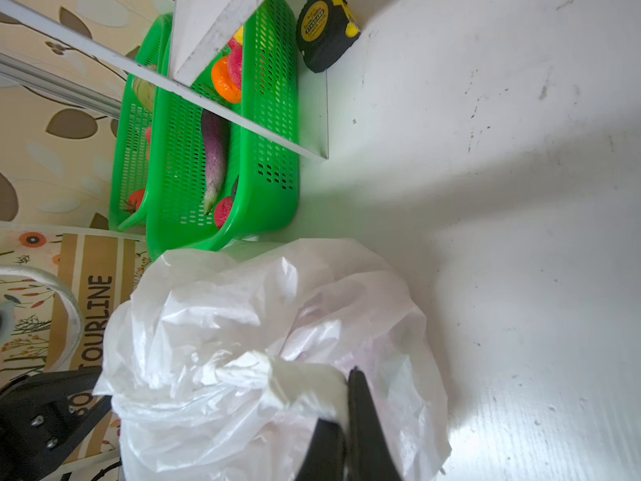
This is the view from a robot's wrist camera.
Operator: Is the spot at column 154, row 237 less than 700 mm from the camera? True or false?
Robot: true
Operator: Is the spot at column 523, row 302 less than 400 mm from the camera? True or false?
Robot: true
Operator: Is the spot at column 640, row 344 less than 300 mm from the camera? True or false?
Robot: true
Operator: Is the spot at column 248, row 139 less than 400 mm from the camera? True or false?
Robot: true
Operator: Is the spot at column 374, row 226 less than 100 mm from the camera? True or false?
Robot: false
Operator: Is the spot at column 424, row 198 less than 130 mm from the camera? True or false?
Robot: false
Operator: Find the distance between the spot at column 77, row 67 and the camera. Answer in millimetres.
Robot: roughly 674 mm
